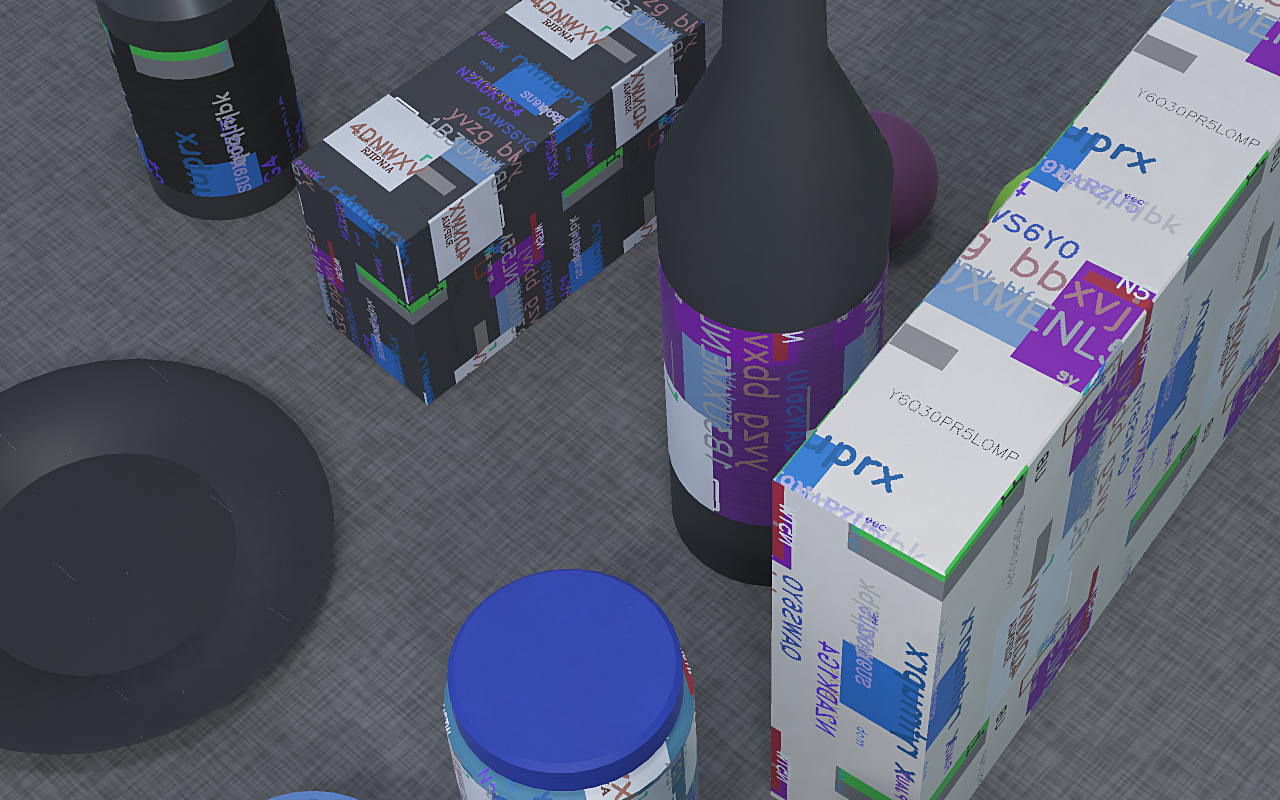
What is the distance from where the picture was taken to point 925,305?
2.319ft

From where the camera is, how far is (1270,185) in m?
0.76

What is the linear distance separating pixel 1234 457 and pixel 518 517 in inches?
10.79

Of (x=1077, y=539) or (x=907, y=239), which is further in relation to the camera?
(x=907, y=239)

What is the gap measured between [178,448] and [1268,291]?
16.29 inches

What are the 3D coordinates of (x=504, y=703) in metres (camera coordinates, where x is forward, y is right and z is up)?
(0.690, -0.040, -0.088)

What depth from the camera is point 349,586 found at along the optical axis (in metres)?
0.88

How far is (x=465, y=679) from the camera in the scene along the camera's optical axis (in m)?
0.70

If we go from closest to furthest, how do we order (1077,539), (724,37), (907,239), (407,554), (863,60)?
(724,37)
(1077,539)
(407,554)
(907,239)
(863,60)

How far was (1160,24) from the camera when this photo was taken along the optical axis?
77.4 cm

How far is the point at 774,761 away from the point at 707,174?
209 mm

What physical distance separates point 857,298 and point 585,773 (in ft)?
0.60

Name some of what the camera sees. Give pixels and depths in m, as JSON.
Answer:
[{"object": "jar", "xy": [570, 694], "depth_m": 0.691}]

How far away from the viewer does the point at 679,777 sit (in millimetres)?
714

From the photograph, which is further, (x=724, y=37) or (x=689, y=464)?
(x=689, y=464)

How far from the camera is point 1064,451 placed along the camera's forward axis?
698 mm

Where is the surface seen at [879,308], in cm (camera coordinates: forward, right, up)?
(78.2, 7.9, 3.0)

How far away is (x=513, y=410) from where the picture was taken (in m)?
0.93
